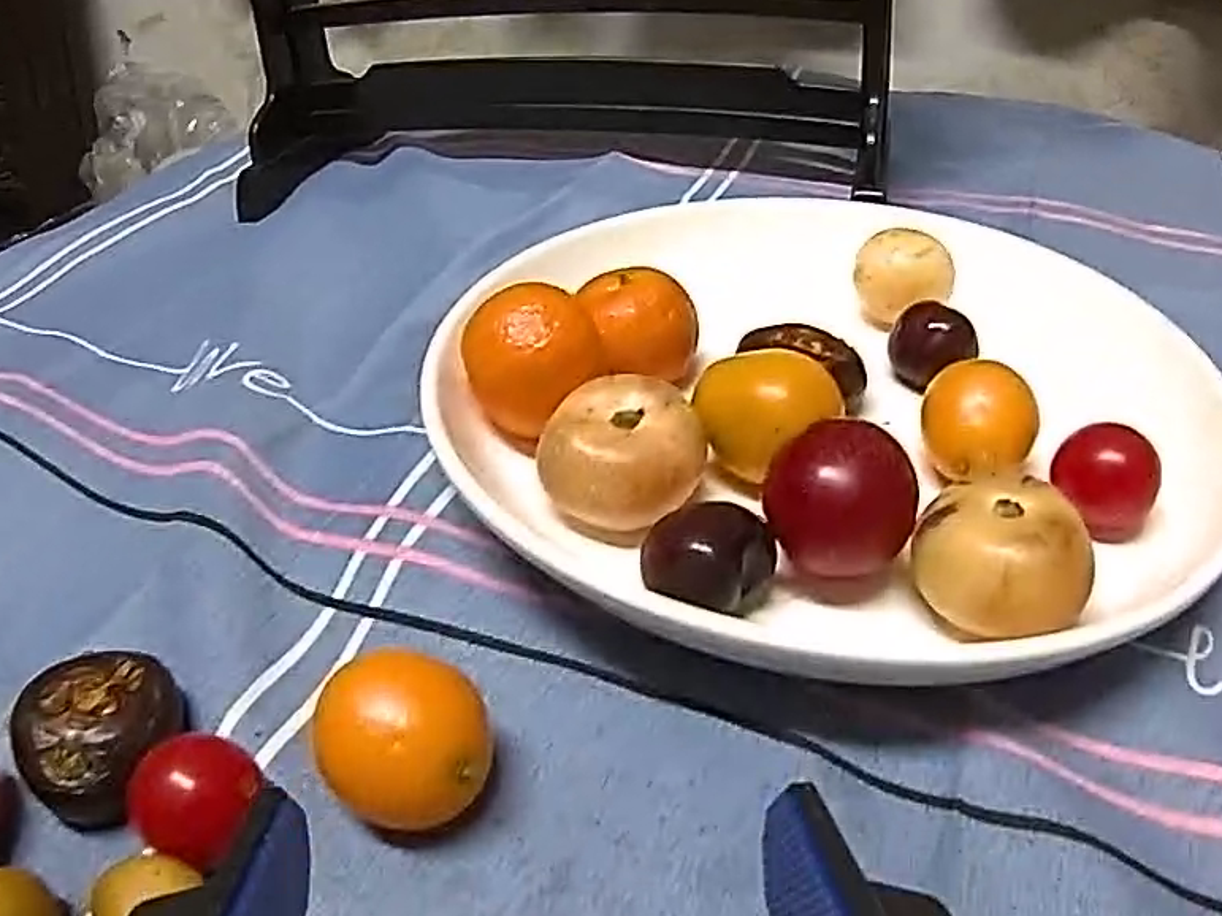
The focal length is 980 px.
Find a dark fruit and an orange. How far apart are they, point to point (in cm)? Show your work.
Dark fruit: at (707, 558), depth ≈ 21.8 cm
Orange: at (531, 351), depth ≈ 26.9 cm
Gap across the image ≈ 7.1 cm
Depth gap = 26.9 - 21.8 = 5.1 cm
Straight-line distance = √(gap across the image² + depth gap²) = √(7.1² + 5.1²) = 8.7 cm
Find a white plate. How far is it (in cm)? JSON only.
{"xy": [1094, 351], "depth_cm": 29.6}
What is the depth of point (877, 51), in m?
0.407
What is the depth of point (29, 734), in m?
0.207
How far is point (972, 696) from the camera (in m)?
0.212
